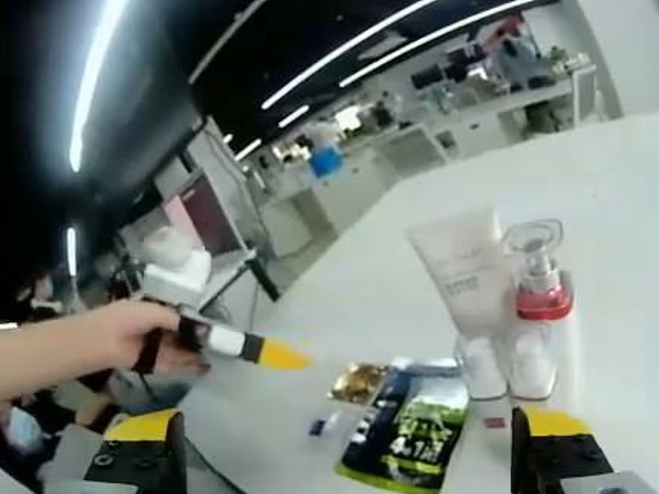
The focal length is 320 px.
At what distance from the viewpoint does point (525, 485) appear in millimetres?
61

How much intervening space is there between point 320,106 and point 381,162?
243.6 cm

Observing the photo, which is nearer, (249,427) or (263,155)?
(249,427)

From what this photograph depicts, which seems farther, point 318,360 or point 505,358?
point 318,360

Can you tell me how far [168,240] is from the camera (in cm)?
30.0

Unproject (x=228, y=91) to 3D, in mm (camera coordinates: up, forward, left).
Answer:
(2354, 4307, 1522)

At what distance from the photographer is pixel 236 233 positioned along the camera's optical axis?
0.74 metres

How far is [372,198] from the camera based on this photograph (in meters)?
2.82

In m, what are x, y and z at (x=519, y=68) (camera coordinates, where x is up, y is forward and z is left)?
(2.348, 3.151, -2.350)

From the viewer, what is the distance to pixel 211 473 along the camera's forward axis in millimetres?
340

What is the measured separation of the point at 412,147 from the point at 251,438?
2.01 m

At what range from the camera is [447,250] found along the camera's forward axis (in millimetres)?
197

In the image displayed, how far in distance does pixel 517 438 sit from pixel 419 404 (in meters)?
0.23

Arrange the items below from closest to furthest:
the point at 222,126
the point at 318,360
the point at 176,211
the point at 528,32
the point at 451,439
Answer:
1. the point at 451,439
2. the point at 318,360
3. the point at 176,211
4. the point at 528,32
5. the point at 222,126

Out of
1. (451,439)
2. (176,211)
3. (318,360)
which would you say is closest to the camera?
(451,439)

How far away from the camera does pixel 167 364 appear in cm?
30.7

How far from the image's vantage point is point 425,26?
137.95 inches

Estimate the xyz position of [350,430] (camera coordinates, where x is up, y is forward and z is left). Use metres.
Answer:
(-0.199, 0.312, -0.022)

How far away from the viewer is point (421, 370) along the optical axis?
33.5 cm

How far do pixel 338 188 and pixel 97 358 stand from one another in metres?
2.85

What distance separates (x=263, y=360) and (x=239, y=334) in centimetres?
3.6

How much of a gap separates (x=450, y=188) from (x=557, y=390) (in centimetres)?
81.1
